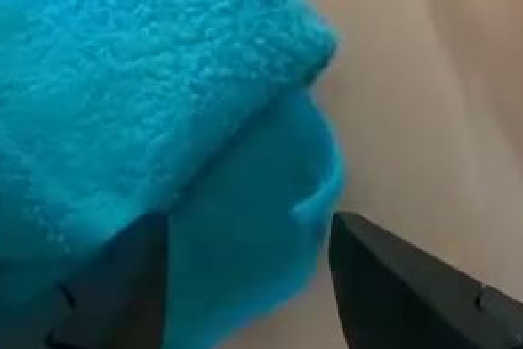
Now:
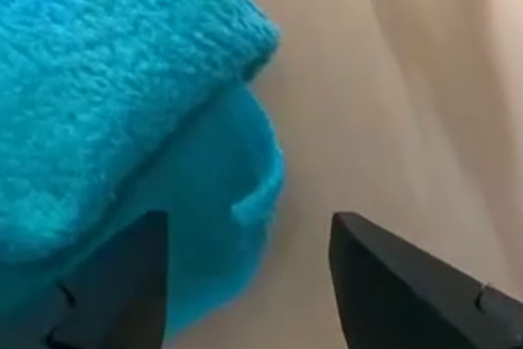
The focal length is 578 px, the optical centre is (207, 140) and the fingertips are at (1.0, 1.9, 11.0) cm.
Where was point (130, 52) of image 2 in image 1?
[195, 58]
